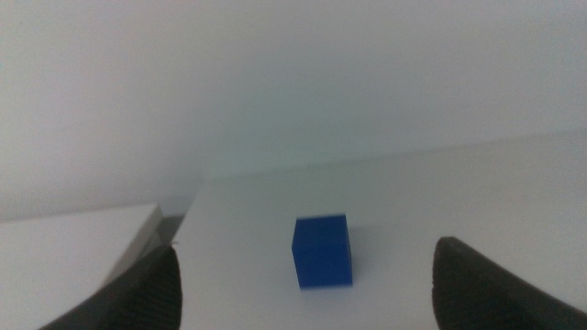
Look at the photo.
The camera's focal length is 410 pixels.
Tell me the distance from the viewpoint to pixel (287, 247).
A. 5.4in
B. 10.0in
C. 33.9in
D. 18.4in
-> D. 18.4in
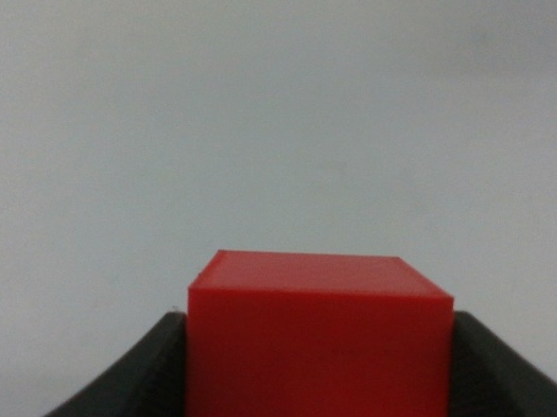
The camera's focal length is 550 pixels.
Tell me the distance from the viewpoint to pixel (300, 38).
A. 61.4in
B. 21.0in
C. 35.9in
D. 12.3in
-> D. 12.3in
